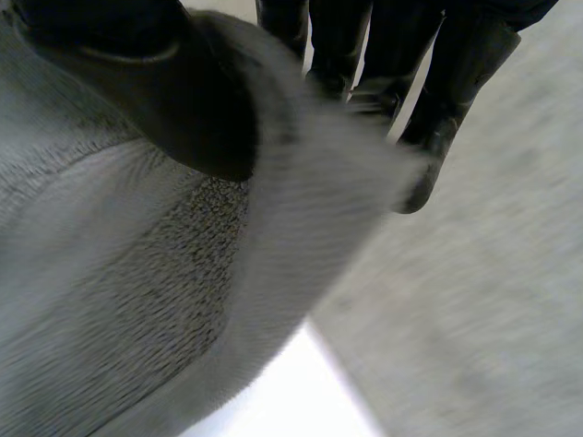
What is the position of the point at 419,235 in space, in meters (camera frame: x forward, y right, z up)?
(0.518, 0.182, -0.024)

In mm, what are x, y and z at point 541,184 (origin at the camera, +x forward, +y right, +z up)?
(450, 312, 42)

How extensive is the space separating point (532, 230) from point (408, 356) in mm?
237

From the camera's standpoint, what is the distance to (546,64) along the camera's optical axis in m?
0.45

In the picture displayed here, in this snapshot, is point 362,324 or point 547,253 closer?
point 547,253

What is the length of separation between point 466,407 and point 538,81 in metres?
0.43

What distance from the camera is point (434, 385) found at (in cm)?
50.5

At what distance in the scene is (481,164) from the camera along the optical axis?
48.3cm

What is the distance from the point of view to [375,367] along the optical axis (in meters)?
0.54

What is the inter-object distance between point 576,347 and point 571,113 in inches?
11.01

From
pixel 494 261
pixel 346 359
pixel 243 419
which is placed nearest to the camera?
pixel 243 419

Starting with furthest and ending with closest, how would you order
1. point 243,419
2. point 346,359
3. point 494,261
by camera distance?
1. point 346,359
2. point 494,261
3. point 243,419

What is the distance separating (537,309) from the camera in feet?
1.47

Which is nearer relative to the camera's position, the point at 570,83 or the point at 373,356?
the point at 570,83

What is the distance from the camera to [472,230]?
486 mm

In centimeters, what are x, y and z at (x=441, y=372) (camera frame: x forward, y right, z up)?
(50.1, 20.7, -21.3)

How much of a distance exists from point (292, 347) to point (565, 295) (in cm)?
35.9

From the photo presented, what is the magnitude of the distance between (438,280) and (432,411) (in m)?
0.18

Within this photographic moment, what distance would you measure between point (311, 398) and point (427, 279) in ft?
0.76

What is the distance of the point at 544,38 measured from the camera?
451 millimetres

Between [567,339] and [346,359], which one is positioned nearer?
[567,339]

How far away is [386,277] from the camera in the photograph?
1.769ft

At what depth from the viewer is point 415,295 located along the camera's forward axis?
51.9 cm
